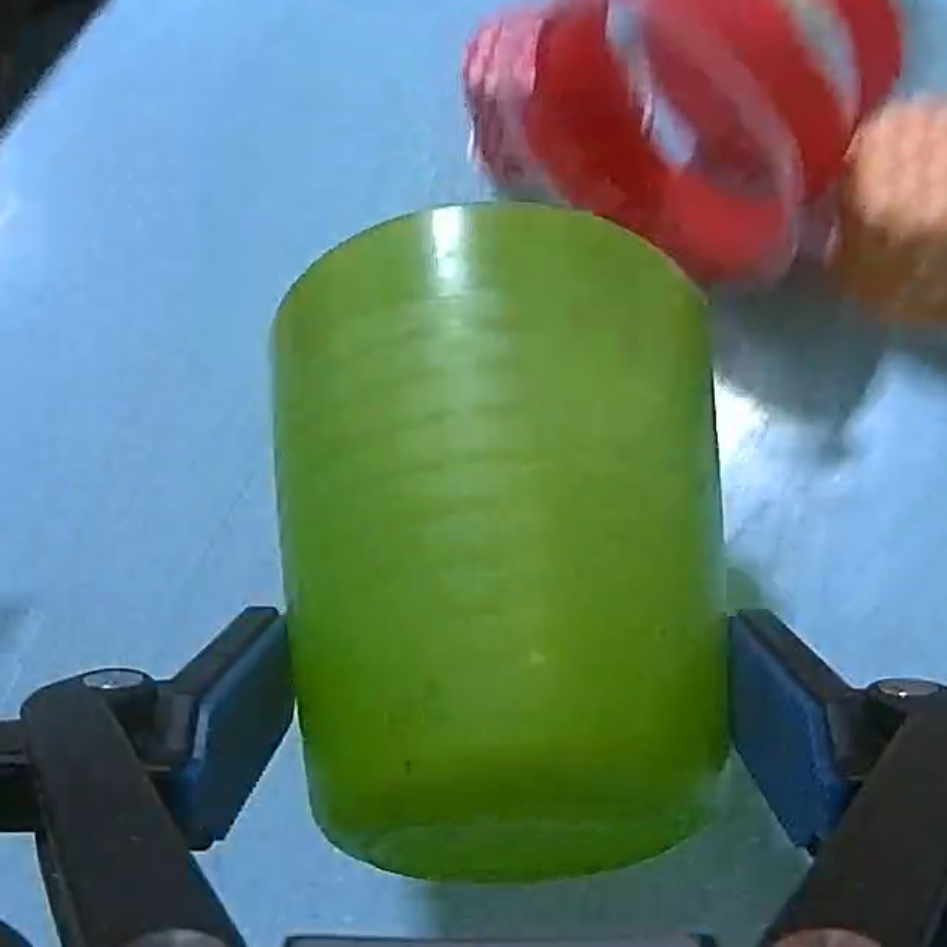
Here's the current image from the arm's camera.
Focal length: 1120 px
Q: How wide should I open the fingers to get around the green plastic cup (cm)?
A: 5.0
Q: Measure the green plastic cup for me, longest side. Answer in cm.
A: 7.7
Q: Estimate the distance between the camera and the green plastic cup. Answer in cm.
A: 11.5
